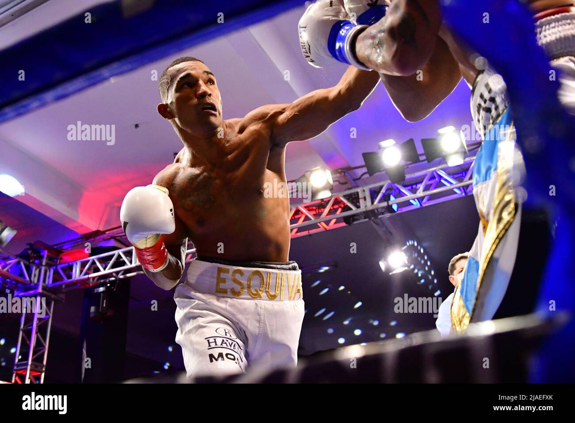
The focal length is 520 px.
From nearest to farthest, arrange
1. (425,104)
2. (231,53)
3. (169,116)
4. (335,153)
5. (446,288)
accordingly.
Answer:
(425,104), (169,116), (231,53), (335,153), (446,288)

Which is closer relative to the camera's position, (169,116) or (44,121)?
(169,116)

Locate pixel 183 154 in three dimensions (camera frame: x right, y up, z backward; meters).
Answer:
(-0.43, 0.24, -2.15)

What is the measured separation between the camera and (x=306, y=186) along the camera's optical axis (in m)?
5.67

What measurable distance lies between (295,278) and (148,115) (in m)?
4.05

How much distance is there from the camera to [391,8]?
100 cm

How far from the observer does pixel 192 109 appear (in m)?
2.01

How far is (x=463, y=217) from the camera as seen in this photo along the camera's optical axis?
22.3 feet

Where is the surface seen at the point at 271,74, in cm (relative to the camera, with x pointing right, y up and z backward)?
(-14, 122, -462)

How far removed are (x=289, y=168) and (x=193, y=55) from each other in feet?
6.09

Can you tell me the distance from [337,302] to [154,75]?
4899 mm

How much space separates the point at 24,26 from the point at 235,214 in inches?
42.8

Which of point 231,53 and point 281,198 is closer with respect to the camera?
point 281,198

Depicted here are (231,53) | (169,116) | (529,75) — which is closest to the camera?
(529,75)

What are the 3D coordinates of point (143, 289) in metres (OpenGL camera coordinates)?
(-2.32, -1.25, -8.34)

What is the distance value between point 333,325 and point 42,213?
4.74m

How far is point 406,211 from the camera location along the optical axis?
6742 mm

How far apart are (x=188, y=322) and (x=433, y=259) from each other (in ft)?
20.7

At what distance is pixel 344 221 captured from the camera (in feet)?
18.6

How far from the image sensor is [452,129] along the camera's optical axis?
4.90 m

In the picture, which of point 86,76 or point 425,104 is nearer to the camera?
point 425,104

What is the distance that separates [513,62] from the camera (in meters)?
0.76

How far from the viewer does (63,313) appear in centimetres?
830
